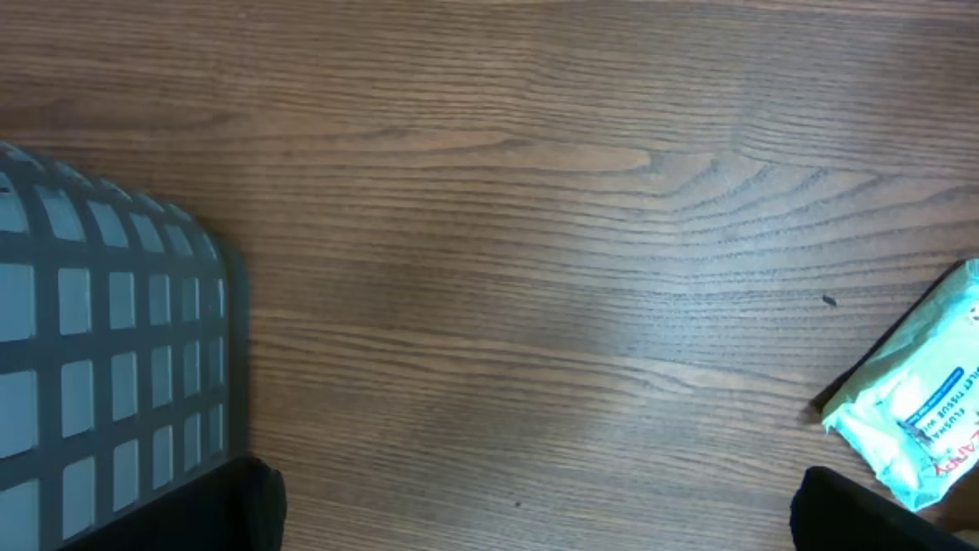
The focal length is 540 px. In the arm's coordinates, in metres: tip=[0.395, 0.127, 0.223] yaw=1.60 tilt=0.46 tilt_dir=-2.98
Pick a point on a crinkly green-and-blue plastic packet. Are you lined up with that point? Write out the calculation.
Crinkly green-and-blue plastic packet: at (941, 389)
Going straight down, the gripper lands at: (556, 357)
Gap right in the picture ~ 0.204 m
Gap up in the picture ~ -0.011 m
Picture right, in the arm's axes = (cos(yaw), sin(yaw)) = (cos(1.60), sin(1.60)) = (-0.029, 1.000)
Picture up, in the arm's axes = (-sin(yaw), cos(yaw)) = (-1.000, -0.029)
Move = gap right * picture right + gap up * picture up = 0.204 * (-0.029, 1.000) + (-0.011) * (-1.000, -0.029) = (0.005, 0.204) m
Target = tip + move = (0.395, 0.127) + (0.005, 0.204) = (0.400, 0.331) m
Length of the move = sqrt(0.005**2 + 0.204**2) = 0.204 m
Lined up (within 0.02 m)? 0.204 >= 0.02, so no
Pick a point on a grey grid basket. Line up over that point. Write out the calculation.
Grey grid basket: at (116, 299)
Going straight down, the gripper lands at: (556, 357)
Gap right in the picture ~ -0.173 m
Gap up in the picture ~ 0.033 m
Picture right, in the arm's axes = (cos(yaw), sin(yaw)) = (cos(1.60), sin(1.60)) = (-0.029, 1.000)
Picture up, in the arm's axes = (-sin(yaw), cos(yaw)) = (-1.000, -0.029)
Move = gap right * picture right + gap up * picture up = -0.173 * (-0.029, 1.000) + 0.033 * (-1.000, -0.029) = (-0.028, -0.174) m
Target = tip + move = (0.395, 0.127) + (-0.028, -0.174) = (0.367, -0.047) m
Length of the move = sqrt((-0.028)**2 + (-0.174)**2) = 0.176 m
Lined up already (within 0.02 m)? 0.176 >= 0.02, so no
